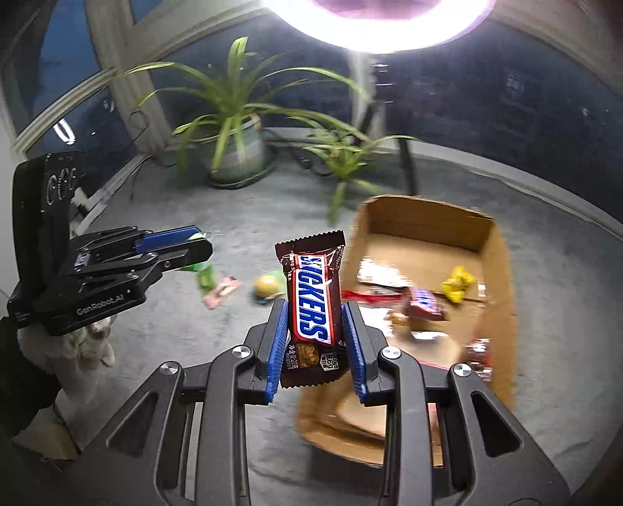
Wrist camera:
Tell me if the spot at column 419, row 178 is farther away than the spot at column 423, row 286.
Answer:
Yes.
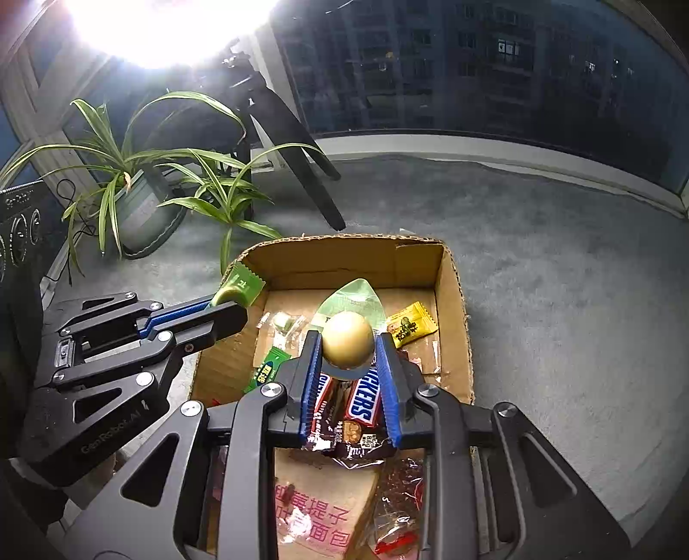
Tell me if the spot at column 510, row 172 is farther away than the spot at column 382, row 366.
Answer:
Yes.
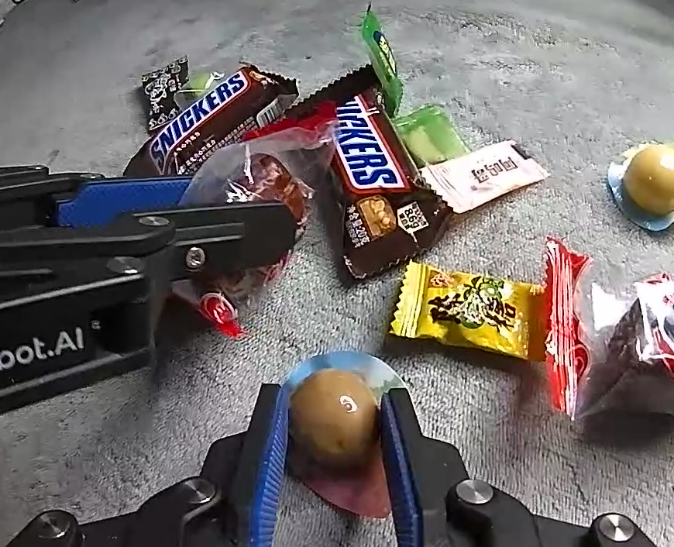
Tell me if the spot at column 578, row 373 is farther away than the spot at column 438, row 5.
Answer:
No.
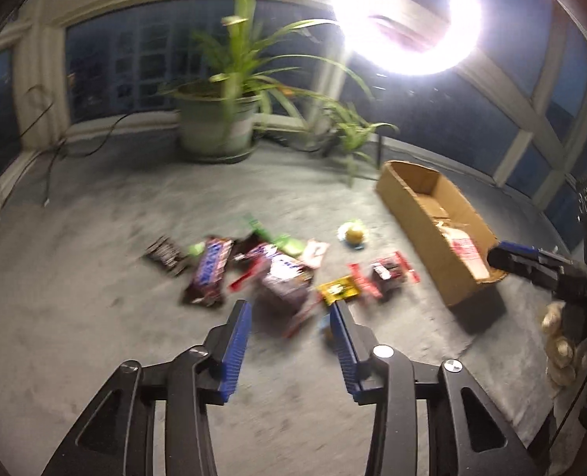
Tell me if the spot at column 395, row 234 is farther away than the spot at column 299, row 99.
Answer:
No.
